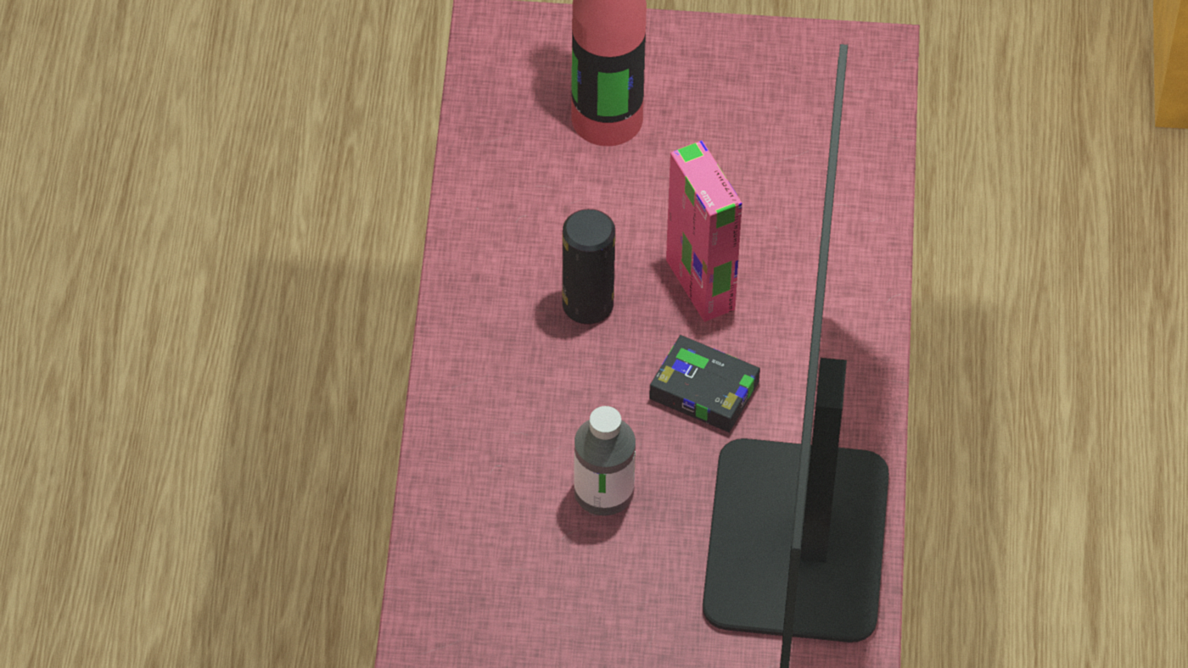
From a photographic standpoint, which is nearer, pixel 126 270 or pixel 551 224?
pixel 551 224

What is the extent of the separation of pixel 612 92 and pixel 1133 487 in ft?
4.085

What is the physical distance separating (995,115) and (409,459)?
1.676 meters

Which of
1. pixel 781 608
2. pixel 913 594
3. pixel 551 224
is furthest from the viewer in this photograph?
pixel 913 594

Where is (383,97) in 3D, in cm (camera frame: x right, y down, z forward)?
(-28.8, -32.2, 537.5)

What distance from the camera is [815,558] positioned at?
3.838 metres

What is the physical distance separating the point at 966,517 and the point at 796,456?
3.678ft

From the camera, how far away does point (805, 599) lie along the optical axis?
381.9 centimetres

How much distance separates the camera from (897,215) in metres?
4.098

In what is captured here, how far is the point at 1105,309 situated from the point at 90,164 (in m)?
1.371

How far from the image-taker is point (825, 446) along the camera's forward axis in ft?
12.060

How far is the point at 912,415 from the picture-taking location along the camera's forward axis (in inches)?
200.15

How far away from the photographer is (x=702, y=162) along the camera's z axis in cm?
390.6

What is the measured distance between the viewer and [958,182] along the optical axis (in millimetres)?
5301

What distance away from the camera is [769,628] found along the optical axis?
149.60 inches

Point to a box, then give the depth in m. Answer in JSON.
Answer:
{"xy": [704, 383], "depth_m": 3.943}

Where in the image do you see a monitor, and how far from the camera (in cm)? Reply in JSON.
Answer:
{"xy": [830, 507], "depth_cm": 376.1}

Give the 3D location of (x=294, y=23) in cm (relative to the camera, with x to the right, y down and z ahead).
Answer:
(-41.4, -43.0, 544.9)

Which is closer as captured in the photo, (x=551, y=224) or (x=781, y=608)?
(x=781, y=608)
